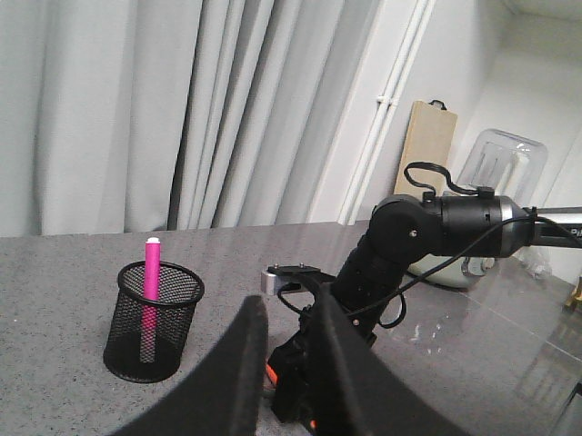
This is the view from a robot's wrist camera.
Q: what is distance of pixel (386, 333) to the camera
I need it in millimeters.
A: 708 mm
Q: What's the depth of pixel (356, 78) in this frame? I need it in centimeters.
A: 102.5 cm
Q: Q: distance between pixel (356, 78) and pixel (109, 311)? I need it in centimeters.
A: 73.2 cm
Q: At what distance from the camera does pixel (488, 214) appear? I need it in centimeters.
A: 38.3 cm
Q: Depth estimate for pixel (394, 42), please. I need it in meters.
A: 1.069 m
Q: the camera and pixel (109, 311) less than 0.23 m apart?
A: No
